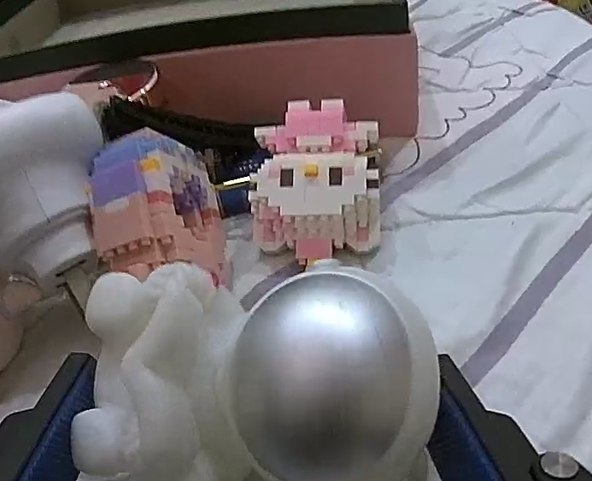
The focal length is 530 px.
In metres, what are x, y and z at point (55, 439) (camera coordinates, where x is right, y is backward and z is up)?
(-0.042, -0.083, -0.036)

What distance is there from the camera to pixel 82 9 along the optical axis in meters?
0.41

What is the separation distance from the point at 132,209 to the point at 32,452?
7.4 centimetres

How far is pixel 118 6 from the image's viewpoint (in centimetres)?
40.4

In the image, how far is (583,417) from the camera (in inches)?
4.64

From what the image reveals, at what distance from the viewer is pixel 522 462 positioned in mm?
75

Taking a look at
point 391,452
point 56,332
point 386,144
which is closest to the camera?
point 391,452

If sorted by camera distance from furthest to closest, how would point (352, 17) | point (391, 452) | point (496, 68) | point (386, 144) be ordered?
point (496, 68), point (386, 144), point (352, 17), point (391, 452)

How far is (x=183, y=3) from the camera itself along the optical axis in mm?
385

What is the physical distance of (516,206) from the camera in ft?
0.59

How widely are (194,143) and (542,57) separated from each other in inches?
8.07

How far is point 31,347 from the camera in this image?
15.7cm

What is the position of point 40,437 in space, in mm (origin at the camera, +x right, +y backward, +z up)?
(-43, -79, -35)

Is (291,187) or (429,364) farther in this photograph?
(291,187)

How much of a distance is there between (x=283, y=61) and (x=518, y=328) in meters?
0.13

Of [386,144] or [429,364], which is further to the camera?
[386,144]

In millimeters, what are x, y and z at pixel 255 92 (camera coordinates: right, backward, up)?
(-16, -212, 61)

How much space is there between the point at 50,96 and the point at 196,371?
0.10 meters

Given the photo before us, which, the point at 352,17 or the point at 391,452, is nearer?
the point at 391,452

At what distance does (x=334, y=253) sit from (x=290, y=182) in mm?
27

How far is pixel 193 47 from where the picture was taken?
20.1 centimetres

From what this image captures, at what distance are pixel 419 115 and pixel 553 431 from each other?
0.512 feet

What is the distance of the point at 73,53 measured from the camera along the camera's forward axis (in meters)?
0.21
